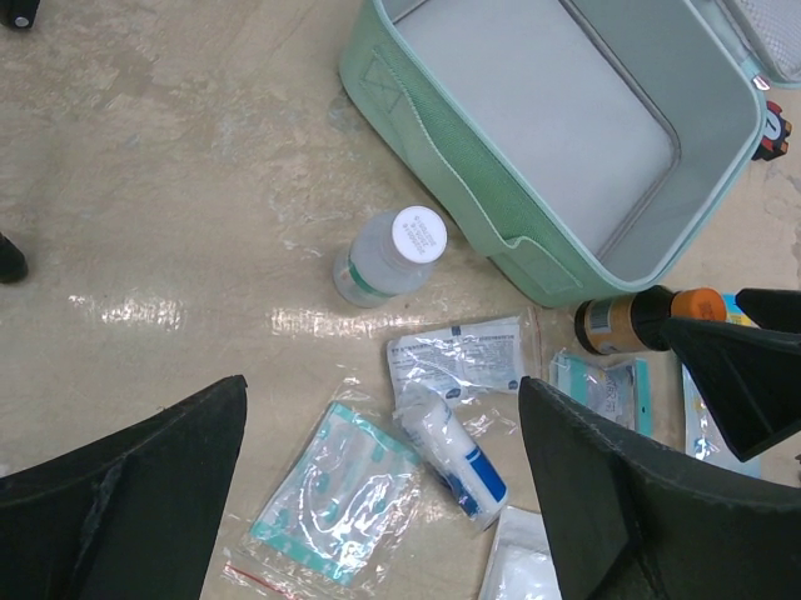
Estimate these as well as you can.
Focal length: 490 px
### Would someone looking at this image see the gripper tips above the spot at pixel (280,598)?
Yes.

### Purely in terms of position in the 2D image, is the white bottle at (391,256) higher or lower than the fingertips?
Higher.

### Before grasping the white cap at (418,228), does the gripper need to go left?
No.

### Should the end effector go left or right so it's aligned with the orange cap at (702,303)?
right

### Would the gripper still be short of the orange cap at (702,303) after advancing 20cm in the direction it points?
No.

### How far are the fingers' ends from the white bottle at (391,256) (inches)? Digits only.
3.9

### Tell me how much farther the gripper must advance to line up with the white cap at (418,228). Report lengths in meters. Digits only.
0.102

